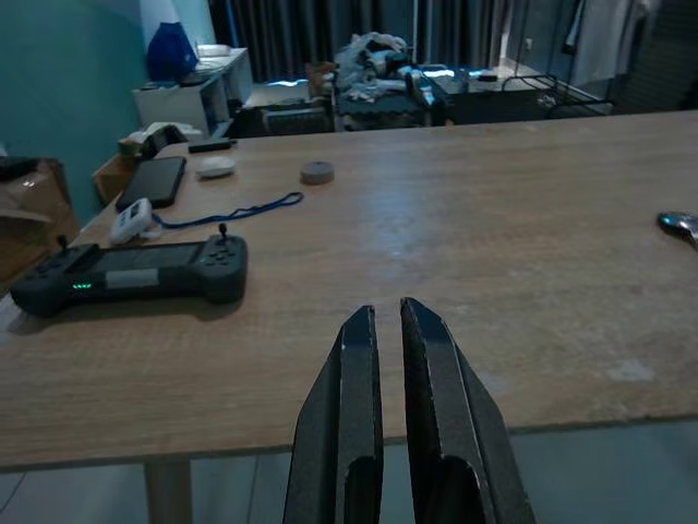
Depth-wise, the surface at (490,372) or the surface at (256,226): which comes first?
The surface at (490,372).
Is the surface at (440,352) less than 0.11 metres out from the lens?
Yes.
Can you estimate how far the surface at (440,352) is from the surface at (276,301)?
~0.343 metres.
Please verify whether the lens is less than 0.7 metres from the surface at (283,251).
Yes.
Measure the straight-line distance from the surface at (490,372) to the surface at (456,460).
~0.279 metres.
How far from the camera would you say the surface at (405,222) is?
~0.537 metres.
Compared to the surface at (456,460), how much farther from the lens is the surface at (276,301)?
~0.349 metres.
